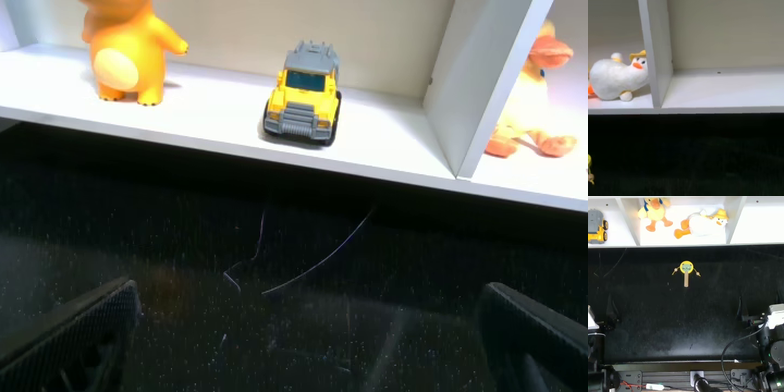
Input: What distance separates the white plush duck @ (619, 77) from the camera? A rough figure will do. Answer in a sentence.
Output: The camera is 33 cm from the white plush duck @ (619, 77).
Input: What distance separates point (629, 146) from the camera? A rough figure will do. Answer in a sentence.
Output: The camera is 37 cm from point (629, 146).
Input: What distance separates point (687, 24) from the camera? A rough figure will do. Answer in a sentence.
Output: The camera is 45 cm from point (687, 24).
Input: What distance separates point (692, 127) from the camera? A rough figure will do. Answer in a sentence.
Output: The camera is 41 cm from point (692, 127).
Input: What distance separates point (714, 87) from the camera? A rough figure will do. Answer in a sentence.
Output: The camera is 38 cm from point (714, 87).
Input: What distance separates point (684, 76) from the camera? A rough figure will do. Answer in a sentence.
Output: The camera is 45 cm from point (684, 76).
